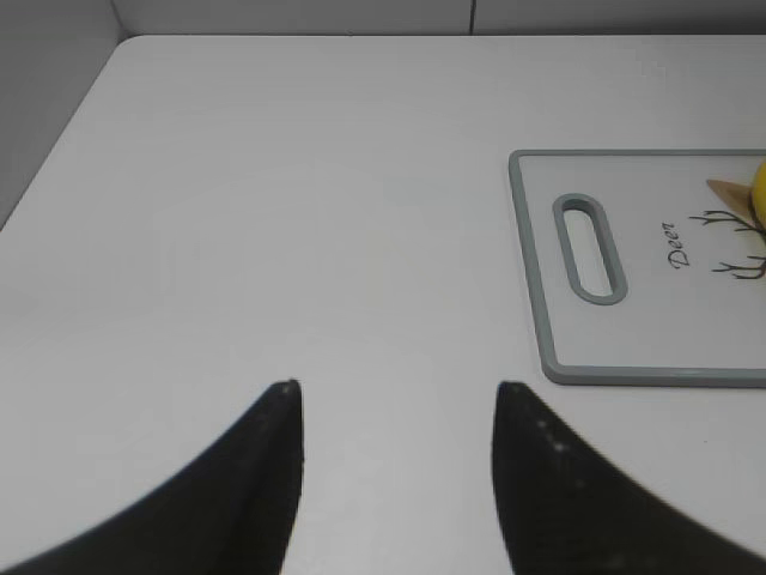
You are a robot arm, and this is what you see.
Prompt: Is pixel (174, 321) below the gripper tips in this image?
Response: No.

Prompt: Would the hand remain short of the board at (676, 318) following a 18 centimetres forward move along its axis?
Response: Yes.

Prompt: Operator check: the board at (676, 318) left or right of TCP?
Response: Right, I think.

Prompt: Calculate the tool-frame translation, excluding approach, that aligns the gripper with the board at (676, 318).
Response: It's 19.7 centimetres right and 10.2 centimetres down.

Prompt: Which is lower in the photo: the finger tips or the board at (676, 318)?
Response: The finger tips are lower in the photo.

